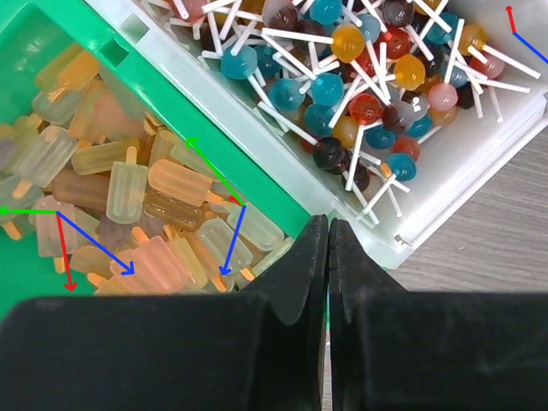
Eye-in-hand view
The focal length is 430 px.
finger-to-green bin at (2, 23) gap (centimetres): 11.8
